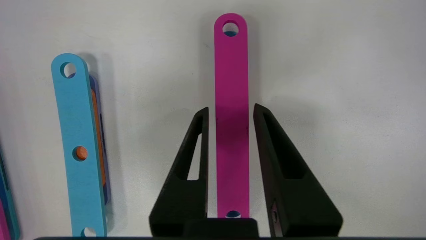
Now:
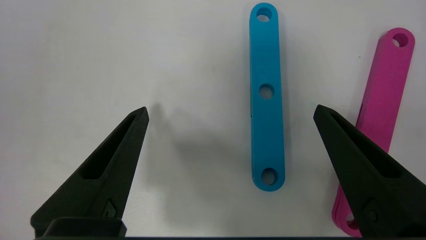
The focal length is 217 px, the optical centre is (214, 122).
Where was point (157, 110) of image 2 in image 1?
out of view
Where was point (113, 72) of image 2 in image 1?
out of view
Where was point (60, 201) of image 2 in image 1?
on the gripper
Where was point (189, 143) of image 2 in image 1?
out of view
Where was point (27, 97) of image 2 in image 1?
out of view
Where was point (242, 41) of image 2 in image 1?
out of view
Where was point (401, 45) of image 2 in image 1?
out of view
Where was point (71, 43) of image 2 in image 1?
out of view
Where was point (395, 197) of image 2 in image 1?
on the gripper
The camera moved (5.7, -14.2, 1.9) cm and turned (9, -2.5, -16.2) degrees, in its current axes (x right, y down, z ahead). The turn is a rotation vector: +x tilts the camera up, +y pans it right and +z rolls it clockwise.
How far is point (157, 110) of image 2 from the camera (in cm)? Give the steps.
Match in image 1: out of view, so can't triangulate
Estimated depth ≈ 14.0 cm
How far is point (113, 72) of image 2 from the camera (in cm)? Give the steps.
Match in image 1: out of view, so can't triangulate
Estimated depth ≈ 14.5 cm
